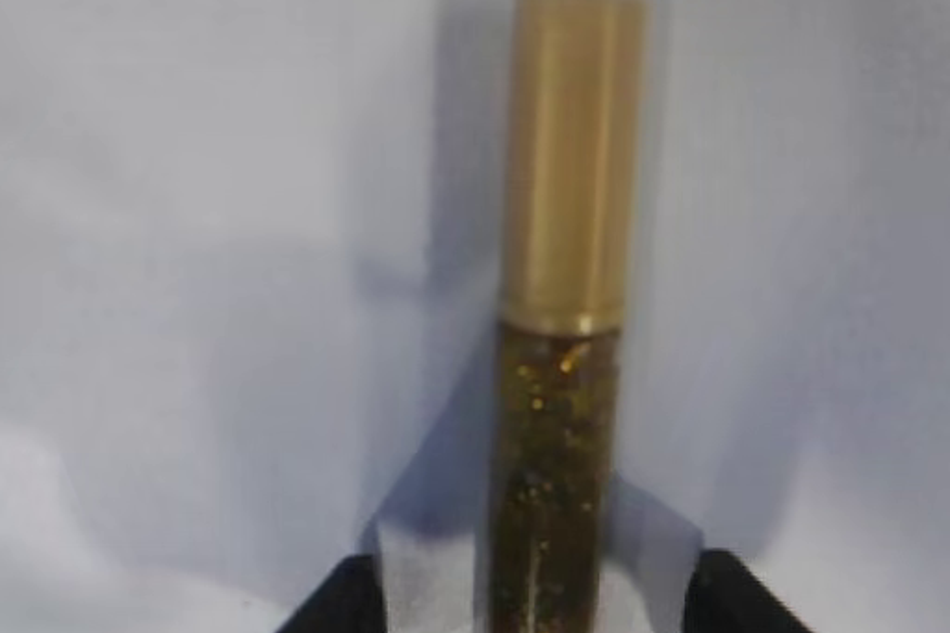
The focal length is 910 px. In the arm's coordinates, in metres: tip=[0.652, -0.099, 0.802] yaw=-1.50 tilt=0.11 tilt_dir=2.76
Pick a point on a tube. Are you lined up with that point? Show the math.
Tube: pixel (552, 537)
Spot straight below the gripper: (529, 580)
Offset right in the picture ≈ 0.003 m
Offset up in the picture ≈ 0.015 m
Picture right, in the arm's axes = (cos(yaw), sin(yaw)) = (cos(-1.50), sin(-1.50)) = (0.071, -0.997)
Picture up, in the arm's axes = (-sin(yaw), cos(yaw)) = (0.997, 0.071)
Move = offset right × picture right + offset up × picture up = 0.003 × (0.071, -0.997) + 0.015 × (0.997, 0.071) = (0.015, -0.002) m
Target = tip + move = (0.652, -0.099) + (0.015, -0.002) = (0.667, -0.101) m
Distance to move = √(0.015² + (-0.002)²) = 0.015 m
Lined up (within 0.02 m)? 0.015 < 0.02, so yes
